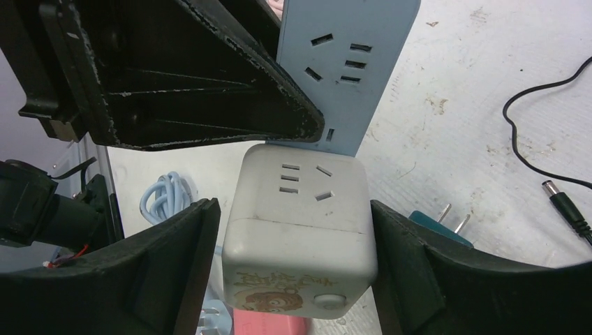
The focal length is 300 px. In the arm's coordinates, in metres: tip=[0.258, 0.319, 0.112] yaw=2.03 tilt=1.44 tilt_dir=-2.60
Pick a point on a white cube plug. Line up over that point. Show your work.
White cube plug: pixel (301, 266)
Going straight down, the gripper lands at: (287, 204)
Error right in the image ≈ 0.021 m
Error up in the image ≈ -0.037 m
Image right, in the arm's axes = (cos(yaw), sin(yaw)) = (cos(2.03), sin(2.03)) = (-0.443, 0.896)
Image up, in the arm's axes = (-sin(yaw), cos(yaw)) = (-0.896, -0.443)
Move = error right * image right + error up * image up = 0.021 * (-0.443, 0.896) + (-0.037) * (-0.896, -0.443) = (0.024, 0.035) m
New position = tip + move = (0.258, 0.319) + (0.024, 0.035) = (0.282, 0.354) m
Distance to move = sqrt(0.024^2 + 0.035^2) = 0.042 m
Lined up to begin with (within 0.02 m)? 0.042 >= 0.02, so no
